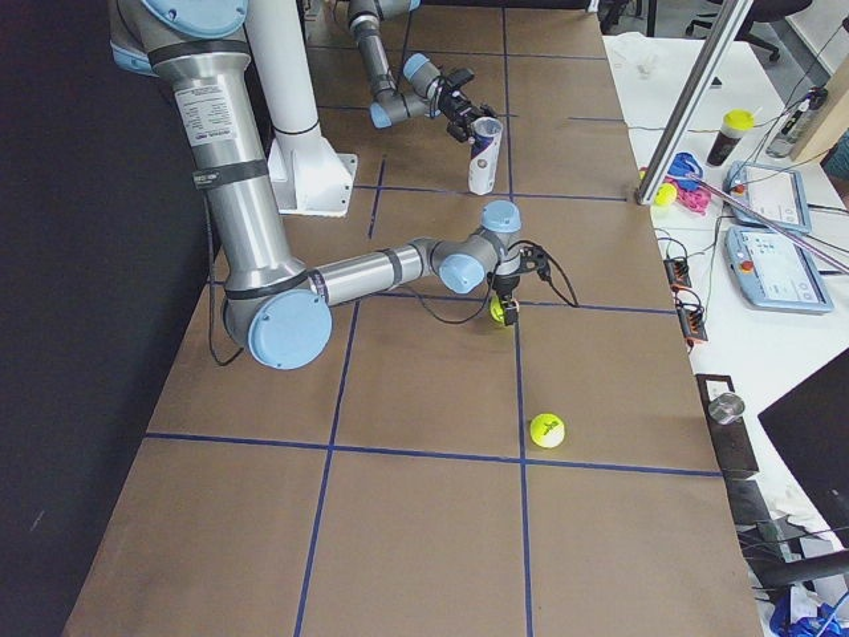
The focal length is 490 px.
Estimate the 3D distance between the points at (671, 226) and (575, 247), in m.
0.419
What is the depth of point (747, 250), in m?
1.443
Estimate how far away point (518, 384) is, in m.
1.104
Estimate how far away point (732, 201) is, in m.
1.561
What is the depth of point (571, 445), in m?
1.026
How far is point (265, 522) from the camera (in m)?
0.938
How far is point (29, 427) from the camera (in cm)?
83.4
